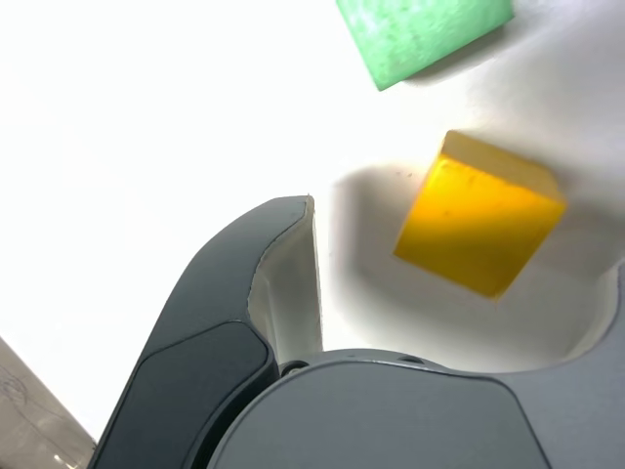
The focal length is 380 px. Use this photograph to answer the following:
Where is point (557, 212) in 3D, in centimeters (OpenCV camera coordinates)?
(7.3, -0.7, 11.2)

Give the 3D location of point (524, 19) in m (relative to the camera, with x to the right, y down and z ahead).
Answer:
(0.072, -0.072, 0.126)

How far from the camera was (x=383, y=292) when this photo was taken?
0.637 ft

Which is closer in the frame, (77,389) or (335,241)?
(335,241)

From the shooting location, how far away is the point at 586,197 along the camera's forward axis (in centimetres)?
14.3

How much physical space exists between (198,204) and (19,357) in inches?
13.11

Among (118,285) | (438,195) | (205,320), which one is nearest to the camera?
(205,320)

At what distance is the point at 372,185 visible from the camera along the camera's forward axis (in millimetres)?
171

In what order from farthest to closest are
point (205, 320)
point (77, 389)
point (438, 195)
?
point (77, 389) → point (438, 195) → point (205, 320)

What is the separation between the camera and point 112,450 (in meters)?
0.057

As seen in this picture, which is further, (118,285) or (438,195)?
(118,285)

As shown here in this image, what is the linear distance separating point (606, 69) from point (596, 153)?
0.028 meters

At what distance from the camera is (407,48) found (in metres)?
0.106

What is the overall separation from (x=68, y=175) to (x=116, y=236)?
1.89 inches

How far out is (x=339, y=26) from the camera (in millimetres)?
147

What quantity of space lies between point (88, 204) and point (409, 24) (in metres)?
0.226

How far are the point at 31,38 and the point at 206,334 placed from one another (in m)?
0.222

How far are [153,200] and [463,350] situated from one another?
189mm

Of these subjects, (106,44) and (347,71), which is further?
(106,44)

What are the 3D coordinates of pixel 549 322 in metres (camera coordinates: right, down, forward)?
(0.108, 0.039, 0.170)

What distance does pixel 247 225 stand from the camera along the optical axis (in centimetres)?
10.2

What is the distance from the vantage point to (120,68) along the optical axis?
191mm

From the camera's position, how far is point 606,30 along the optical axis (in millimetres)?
120
